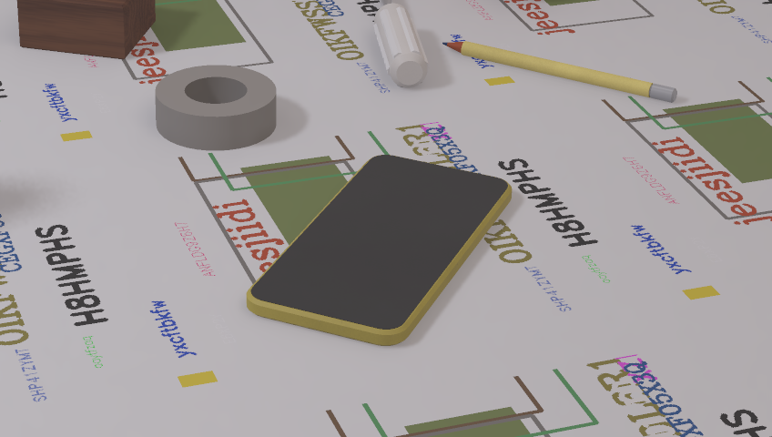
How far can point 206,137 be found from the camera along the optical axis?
1002mm

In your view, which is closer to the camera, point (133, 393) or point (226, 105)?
point (133, 393)

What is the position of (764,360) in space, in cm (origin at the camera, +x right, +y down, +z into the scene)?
(16.1, 6.0, 85.0)

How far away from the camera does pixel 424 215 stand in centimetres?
93.6

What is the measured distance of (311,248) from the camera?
0.91 metres

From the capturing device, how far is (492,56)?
43.48 inches

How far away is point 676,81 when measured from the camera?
109.4 centimetres

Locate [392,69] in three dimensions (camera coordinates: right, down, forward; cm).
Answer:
(0.4, -7.9, 106.7)

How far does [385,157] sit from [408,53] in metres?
0.10

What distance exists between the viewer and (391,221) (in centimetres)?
93.0

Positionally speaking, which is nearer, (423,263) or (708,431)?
(708,431)

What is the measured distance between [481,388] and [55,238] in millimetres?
224

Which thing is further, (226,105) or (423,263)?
(226,105)

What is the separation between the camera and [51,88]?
1.06 m

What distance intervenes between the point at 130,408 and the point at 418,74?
1.075ft

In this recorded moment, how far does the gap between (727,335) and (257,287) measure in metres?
0.20

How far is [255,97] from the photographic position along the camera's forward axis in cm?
101.7
